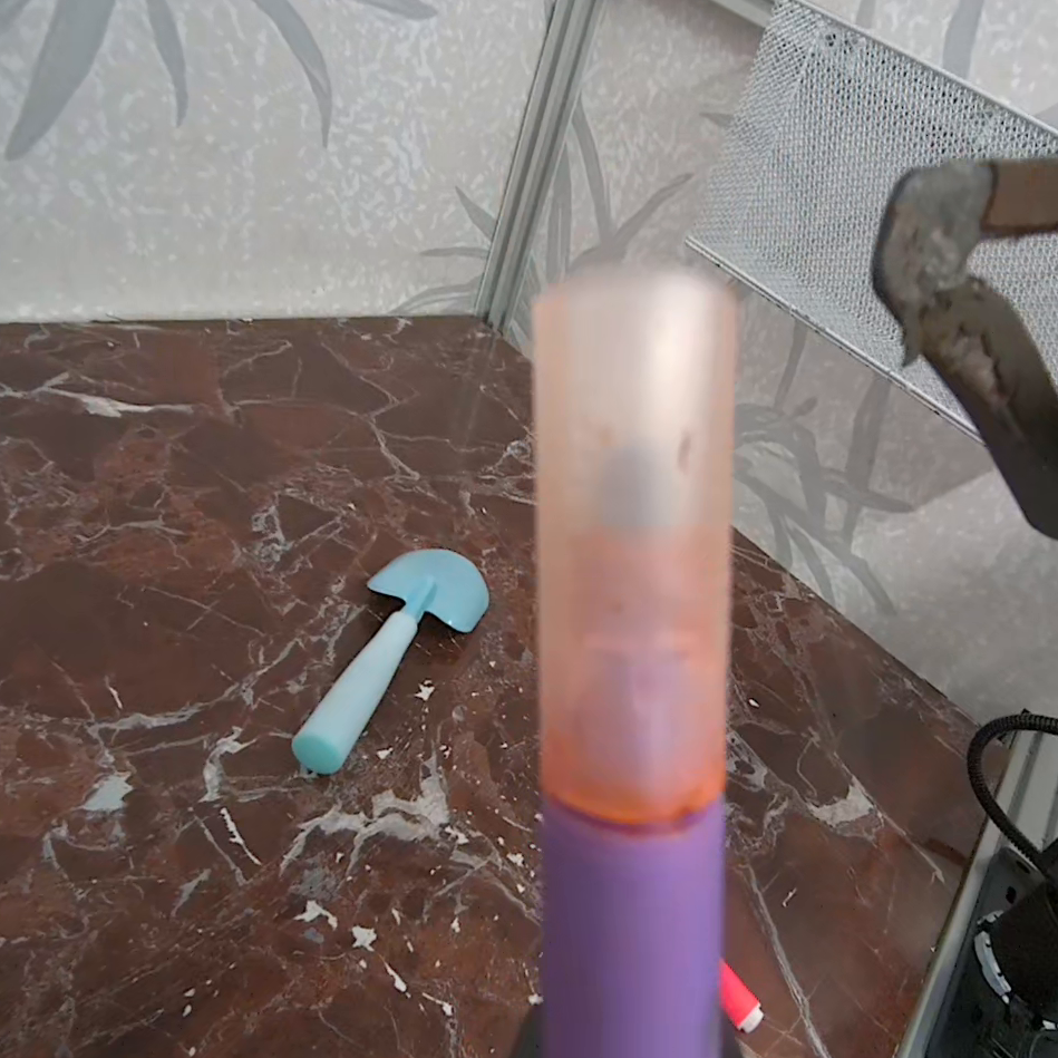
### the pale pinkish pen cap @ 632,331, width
1.4 cm

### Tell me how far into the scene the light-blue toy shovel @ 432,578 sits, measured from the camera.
48.3 cm

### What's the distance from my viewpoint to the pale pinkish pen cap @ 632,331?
4.9 cm

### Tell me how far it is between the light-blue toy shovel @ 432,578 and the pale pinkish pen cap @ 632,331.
45.2 cm

